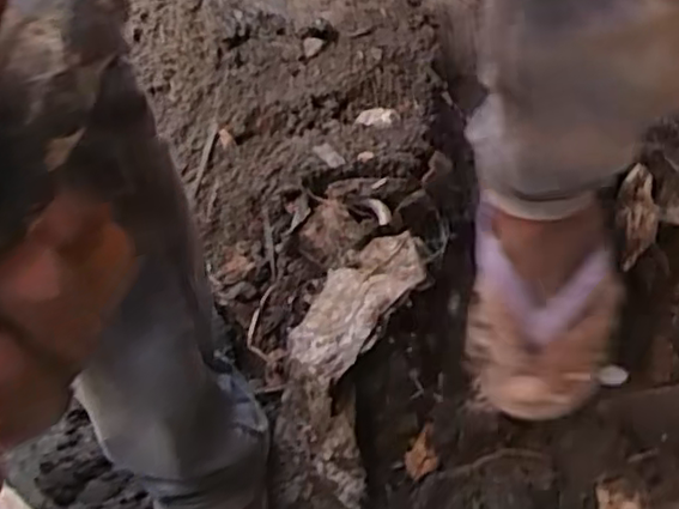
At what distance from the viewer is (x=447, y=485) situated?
574 millimetres

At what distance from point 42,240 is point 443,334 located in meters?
0.477

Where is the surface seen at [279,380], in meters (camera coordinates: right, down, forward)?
(-0.048, 0.102, 0.650)

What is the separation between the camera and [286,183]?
0.666m

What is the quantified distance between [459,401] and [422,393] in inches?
1.25

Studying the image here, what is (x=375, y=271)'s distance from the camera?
0.610 meters

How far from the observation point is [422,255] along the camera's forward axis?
62.8cm

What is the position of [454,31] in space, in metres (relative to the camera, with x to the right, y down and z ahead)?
(0.112, -0.217, 0.753)

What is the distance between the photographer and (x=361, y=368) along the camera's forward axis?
587 mm

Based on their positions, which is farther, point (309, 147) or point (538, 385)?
point (309, 147)

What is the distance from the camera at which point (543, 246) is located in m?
0.562

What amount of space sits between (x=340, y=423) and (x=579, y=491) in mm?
185

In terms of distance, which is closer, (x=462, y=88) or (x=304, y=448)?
(x=304, y=448)

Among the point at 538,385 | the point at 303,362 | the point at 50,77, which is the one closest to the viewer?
the point at 50,77

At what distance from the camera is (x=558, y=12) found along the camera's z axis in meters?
0.288

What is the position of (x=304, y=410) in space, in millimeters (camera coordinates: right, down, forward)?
(-25, 115, 589)

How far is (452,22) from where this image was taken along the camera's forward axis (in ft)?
2.497

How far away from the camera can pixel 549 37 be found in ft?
1.005

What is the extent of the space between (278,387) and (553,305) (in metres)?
0.239

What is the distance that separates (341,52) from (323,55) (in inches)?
0.72

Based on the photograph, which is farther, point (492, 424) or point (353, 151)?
point (353, 151)

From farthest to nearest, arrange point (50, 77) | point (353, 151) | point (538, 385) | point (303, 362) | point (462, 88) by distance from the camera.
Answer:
point (462, 88), point (353, 151), point (303, 362), point (538, 385), point (50, 77)

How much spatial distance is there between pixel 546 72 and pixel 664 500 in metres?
0.377
